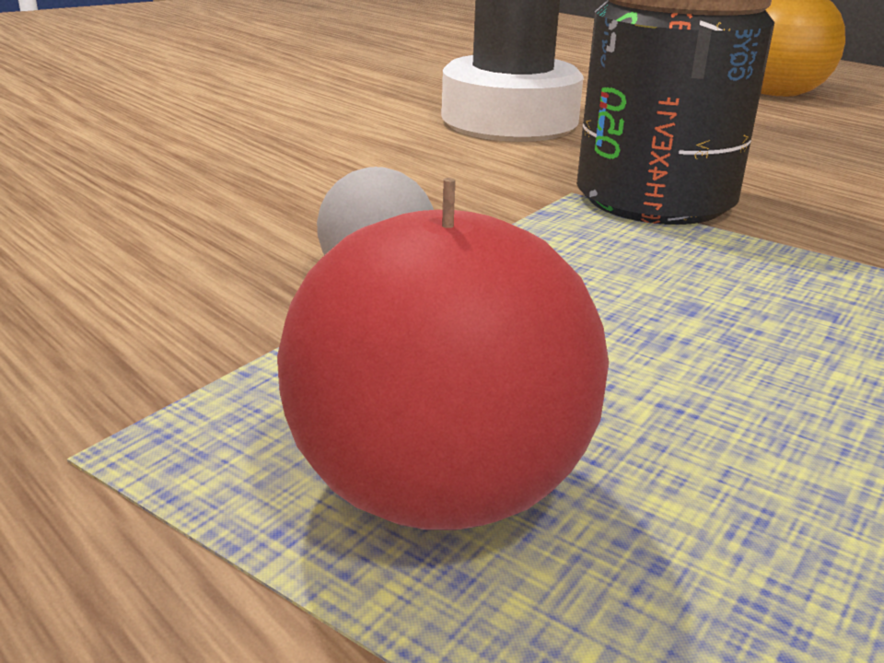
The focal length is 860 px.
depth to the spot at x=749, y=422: 246 millimeters
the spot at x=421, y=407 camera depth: 163 millimeters
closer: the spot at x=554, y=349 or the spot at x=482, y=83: The spot at x=554, y=349
